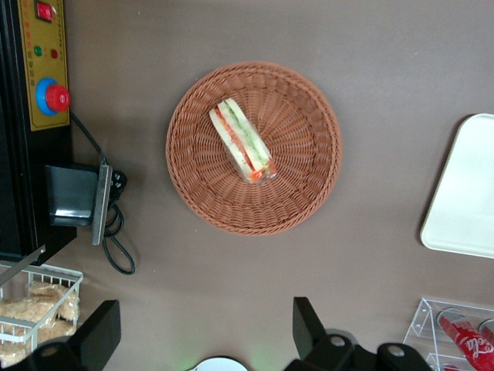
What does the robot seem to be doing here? It seems to be handling packaged food, perhaps picking up or placing a wrapped sandwich.
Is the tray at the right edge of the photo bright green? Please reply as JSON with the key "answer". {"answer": "no"}
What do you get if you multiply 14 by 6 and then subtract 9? You get 75, since 14 times 6 is 84 and 84 minus 9 is 75.
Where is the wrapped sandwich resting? On the round woven basket
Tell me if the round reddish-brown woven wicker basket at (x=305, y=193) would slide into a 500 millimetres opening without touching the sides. yes
